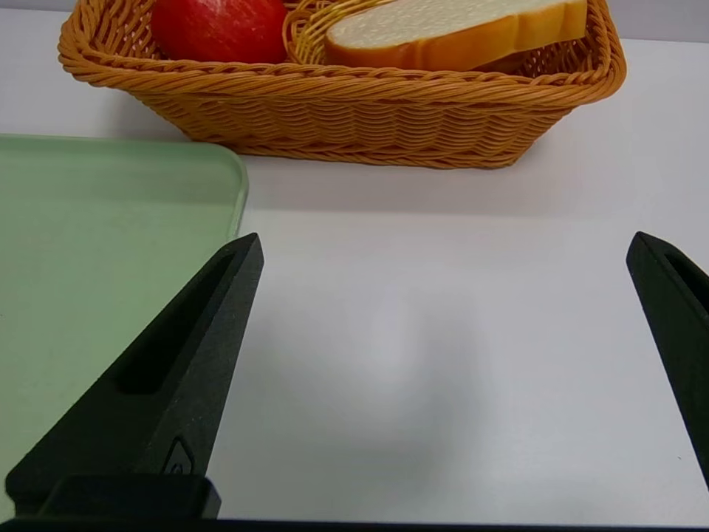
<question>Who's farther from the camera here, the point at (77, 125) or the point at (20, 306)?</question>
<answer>The point at (77, 125)</answer>
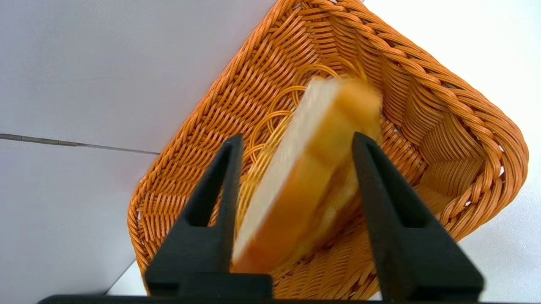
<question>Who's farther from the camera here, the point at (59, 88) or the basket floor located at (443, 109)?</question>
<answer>The point at (59, 88)</answer>
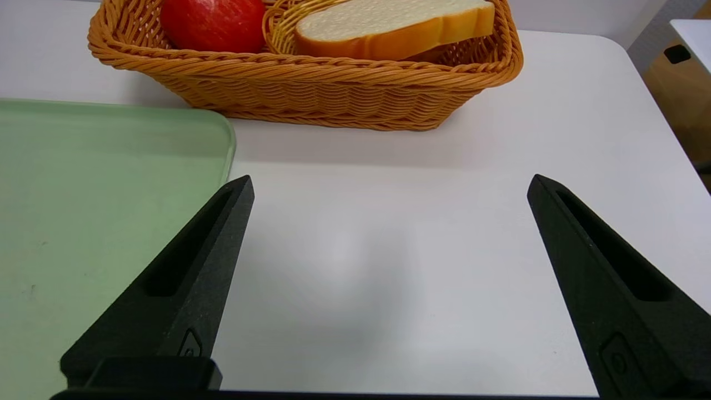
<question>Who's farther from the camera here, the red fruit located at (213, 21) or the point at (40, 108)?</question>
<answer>The point at (40, 108)</answer>
